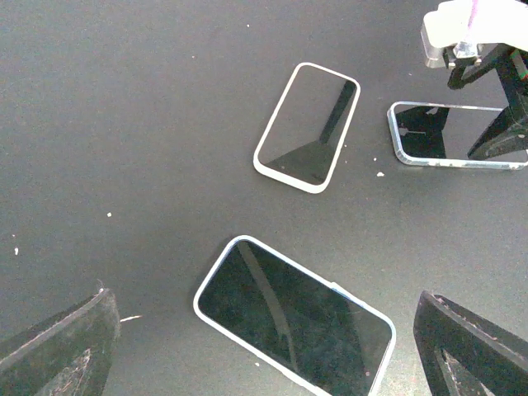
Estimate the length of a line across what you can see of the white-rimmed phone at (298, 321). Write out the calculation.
Real span ≈ 15.3 cm
Edge pixels: (213, 267), (382, 376)
Span in pixels = sqrt((382 - 213)^2 + (376 - 267)^2) = 201 px
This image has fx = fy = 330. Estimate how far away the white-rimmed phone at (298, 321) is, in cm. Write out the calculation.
Depth = focal length * real span / span in pixels = 330 * 15.3 / 201 = 25.1 cm
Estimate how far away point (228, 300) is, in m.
0.25
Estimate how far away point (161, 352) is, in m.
0.24
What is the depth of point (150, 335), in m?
0.24
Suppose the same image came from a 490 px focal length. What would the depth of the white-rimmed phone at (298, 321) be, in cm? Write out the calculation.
Depth = focal length * real span / span in pixels = 490 * 15.3 / 201 = 37.3 cm
